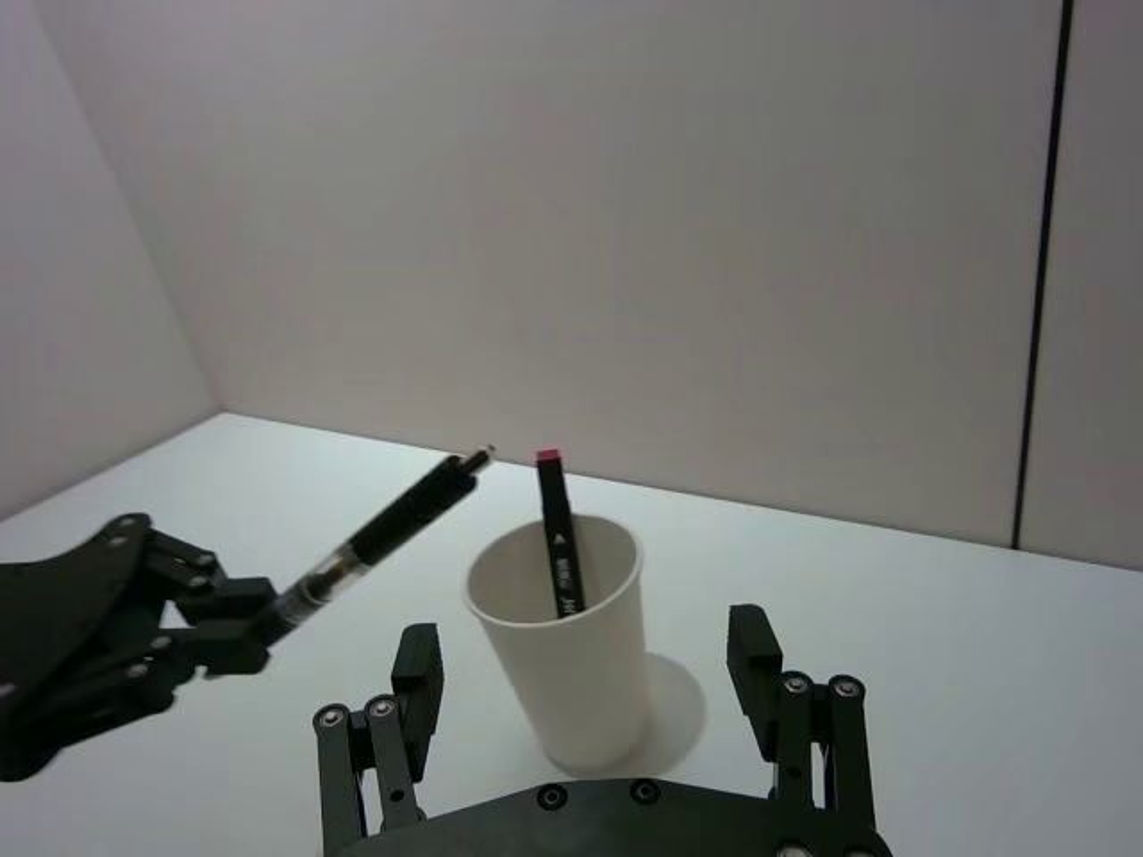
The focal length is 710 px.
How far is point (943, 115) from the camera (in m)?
0.371
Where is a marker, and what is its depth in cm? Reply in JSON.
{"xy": [549, 465], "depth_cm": 37.2}
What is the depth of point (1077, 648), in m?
0.384
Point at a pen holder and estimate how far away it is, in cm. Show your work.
Pixel: (577, 668)
Edge pixels: (492, 646), (643, 640)
Apparent size = sqrt((643 - 492)^2 + (646 - 640)^2) = 151 px
Actual size: about 7.3 cm
Depth = focal length * actual size / apparent size = 710 * 7.3 / 151 = 34.3 cm
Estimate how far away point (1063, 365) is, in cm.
39.3
